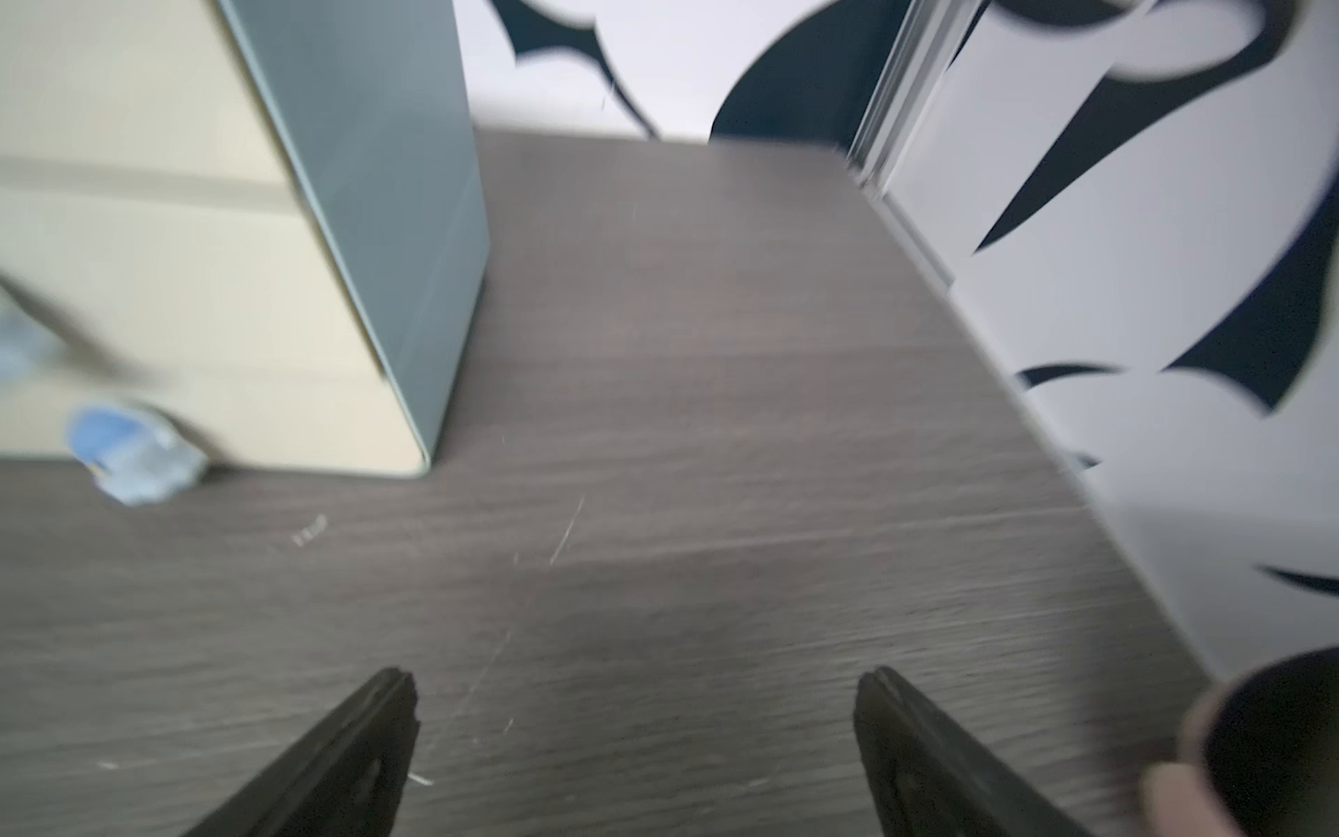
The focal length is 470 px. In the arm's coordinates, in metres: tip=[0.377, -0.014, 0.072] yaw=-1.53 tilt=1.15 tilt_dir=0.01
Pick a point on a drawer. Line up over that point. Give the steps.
Drawer: at (183, 286)
Where the gripper would land: (631, 739)
Offset right in the image ~ -0.120 m
Offset up in the image ~ 0.078 m
Image right, in the arm's axes = (cos(yaw), sin(yaw)) = (cos(-1.53), sin(-1.53)) = (0.041, -0.999)
Image up, in the arm's axes = (-sin(yaw), cos(yaw)) = (0.999, 0.041)
Move = offset right * image right + offset up * image up = -0.120 * (0.041, -0.999) + 0.078 * (0.999, 0.041) = (0.073, 0.123) m
New position = tip + move = (0.377, -0.014) + (0.073, 0.123) = (0.450, 0.109) m
Distance to move = sqrt(0.073**2 + 0.123**2) = 0.143 m
Lined up to begin with (within 0.02 m)? 0.143 >= 0.02, so no
